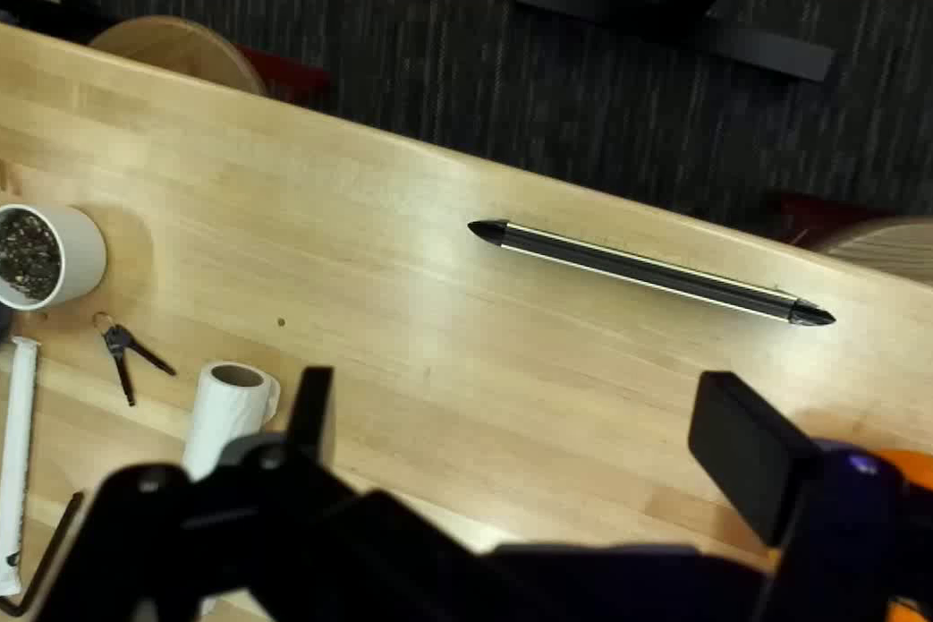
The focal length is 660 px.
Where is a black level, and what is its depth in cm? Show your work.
Location: (649, 271)
Edges: (468, 225), (835, 320)
Apparent span = √((835 − 468)² + (320 − 225)²) = 379 px
True span ≈ 23.4 cm
Depth = focal length × true span / apparent span = 660 × 23.4 / 379 = 40.7 cm
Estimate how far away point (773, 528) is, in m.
0.129
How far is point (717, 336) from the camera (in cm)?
45.2
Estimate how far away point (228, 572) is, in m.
0.113
